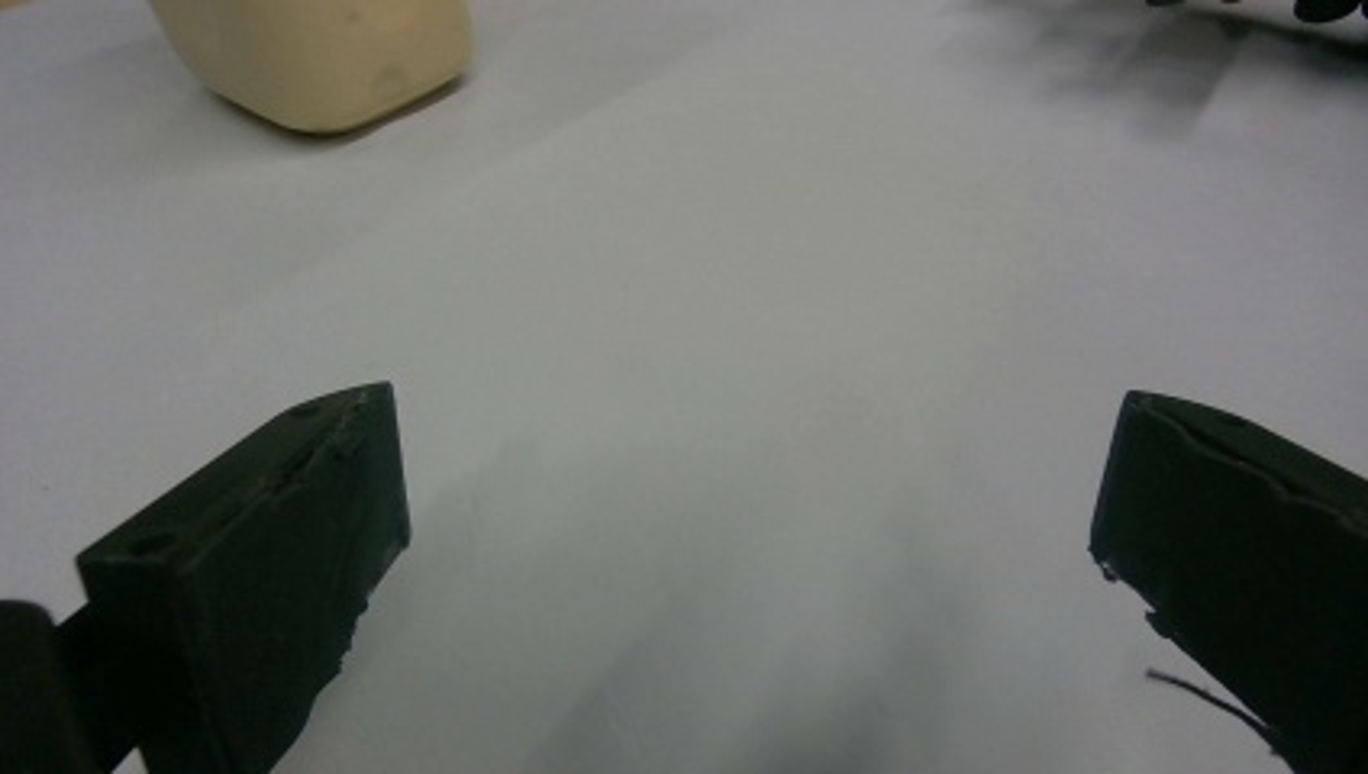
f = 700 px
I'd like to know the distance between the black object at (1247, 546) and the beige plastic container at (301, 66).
~25.7cm

